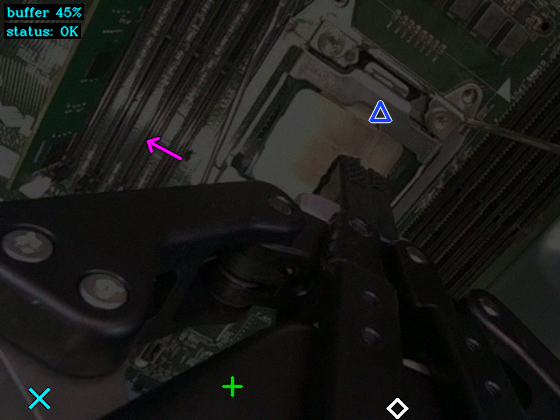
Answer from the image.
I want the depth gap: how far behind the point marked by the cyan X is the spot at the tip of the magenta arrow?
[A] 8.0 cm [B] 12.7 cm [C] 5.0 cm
B

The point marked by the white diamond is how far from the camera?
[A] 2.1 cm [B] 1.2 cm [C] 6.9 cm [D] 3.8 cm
C

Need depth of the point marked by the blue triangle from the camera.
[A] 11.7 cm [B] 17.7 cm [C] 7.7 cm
B

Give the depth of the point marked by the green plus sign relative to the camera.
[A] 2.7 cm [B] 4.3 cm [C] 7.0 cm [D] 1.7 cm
C

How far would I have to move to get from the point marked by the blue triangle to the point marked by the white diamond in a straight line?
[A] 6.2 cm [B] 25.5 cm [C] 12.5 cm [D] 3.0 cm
C

